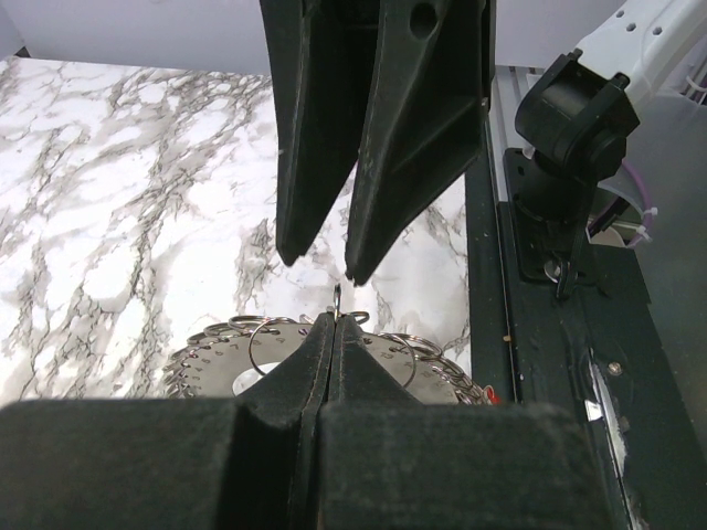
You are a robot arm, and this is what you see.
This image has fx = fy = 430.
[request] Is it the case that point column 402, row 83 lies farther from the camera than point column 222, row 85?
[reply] no
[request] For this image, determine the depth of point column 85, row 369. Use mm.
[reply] 344
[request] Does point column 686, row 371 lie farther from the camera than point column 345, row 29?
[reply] yes
